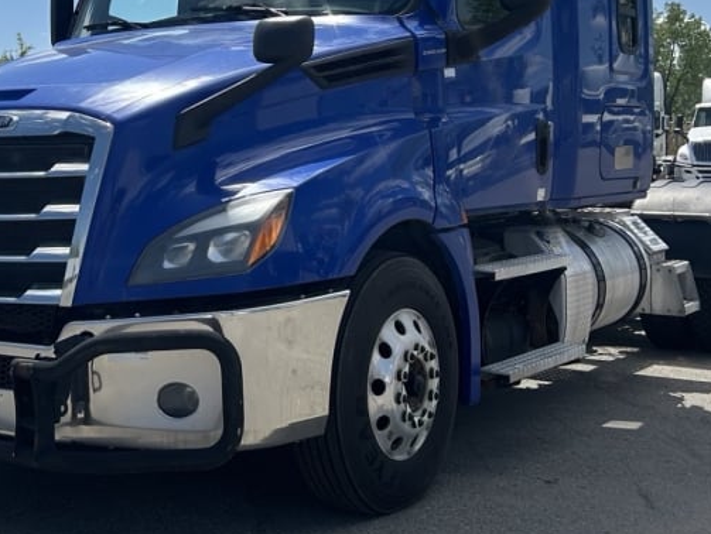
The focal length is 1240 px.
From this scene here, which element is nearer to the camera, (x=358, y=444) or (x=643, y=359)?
(x=358, y=444)

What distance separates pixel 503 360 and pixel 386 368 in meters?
1.52

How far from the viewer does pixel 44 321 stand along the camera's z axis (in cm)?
435

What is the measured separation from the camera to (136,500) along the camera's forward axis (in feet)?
17.2

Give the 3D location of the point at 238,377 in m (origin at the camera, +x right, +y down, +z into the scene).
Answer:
(-0.40, 0.37, 4.23)

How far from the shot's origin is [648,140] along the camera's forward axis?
27.1 feet

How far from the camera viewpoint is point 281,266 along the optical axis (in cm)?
440

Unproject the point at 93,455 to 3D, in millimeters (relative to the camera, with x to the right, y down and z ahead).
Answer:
(-895, 648, 4236)

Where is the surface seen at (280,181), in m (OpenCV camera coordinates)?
(-0.27, -0.31, 4.49)

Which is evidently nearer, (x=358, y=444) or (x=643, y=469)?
(x=358, y=444)

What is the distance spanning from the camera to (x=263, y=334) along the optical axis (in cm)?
434

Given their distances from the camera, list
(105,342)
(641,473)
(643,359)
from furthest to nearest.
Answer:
(643,359) → (641,473) → (105,342)

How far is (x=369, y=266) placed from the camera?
491 cm

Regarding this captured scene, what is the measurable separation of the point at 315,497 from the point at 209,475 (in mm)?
793

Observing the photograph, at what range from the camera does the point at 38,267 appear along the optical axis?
172 inches

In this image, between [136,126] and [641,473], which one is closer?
[136,126]

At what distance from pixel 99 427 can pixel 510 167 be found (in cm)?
279

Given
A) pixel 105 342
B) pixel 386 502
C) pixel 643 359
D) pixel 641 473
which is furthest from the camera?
pixel 643 359

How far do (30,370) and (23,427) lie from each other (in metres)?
0.22

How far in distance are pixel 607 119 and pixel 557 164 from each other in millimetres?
841

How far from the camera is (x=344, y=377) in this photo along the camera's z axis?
4.69 m

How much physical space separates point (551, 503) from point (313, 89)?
2028mm

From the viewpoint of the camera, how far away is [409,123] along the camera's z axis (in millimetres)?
5262
